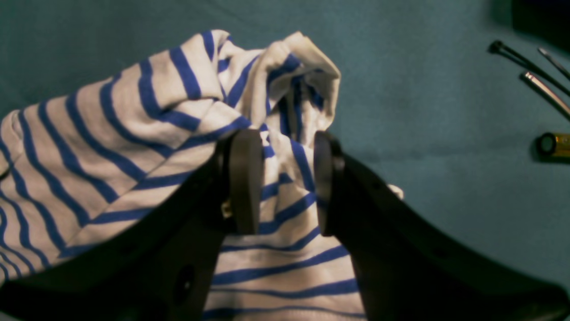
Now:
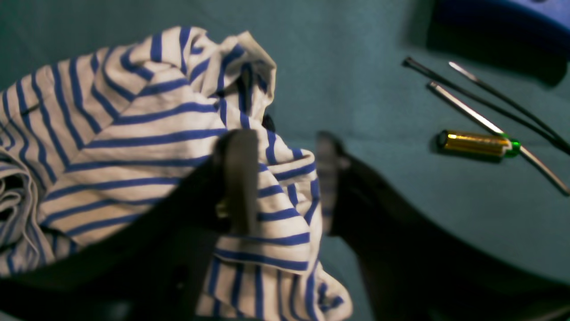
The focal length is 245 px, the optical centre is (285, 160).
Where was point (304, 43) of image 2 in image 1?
[359, 35]
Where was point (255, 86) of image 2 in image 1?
[306, 103]
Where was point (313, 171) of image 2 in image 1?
hidden
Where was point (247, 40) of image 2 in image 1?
[306, 44]
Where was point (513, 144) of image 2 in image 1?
out of view
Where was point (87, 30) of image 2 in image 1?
[59, 46]
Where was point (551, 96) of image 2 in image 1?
out of view
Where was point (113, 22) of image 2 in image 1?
[94, 32]
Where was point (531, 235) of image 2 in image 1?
out of view
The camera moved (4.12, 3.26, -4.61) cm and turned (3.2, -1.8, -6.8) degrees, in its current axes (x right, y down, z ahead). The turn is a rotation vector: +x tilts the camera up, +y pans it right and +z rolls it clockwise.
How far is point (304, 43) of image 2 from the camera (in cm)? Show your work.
In image 1: (359, 35)
Lens distortion: small
Corrected for the turn = (359, 35) rotated by (-3.2, 1.8, 6.8) degrees = (379, 60)
Parallax in x = 379 − 304 = 75 px
Pixels from centre = 379 − 285 = 94 px
Depth = (focal length × move right − pixels from centre × move ahead) / parallax = (245 × 4.12 − 94 × (-4.61)) / 75 = (1009.4 − (-433.34)) / 75 = 1442.74 / 75 = 19.2 cm
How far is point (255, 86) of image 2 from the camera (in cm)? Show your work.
In image 1: (306, 103)
Lens distortion: small
Corrected for the turn = (306, 103) rotated by (-3.2, 1.8, 6.8) degrees = (319, 120)
Parallax in x = 319 − 255 = 64 px
Pixels from centre = 319 − 285 = 34 px
Depth = (focal length × move right − pixels from centre × move ahead) / parallax = (245 × 4.12 − 34 × (-4.61)) / 64 = (1009.4 − (-156.74)) / 64 = 1166.14 / 64 = 18.2 cm
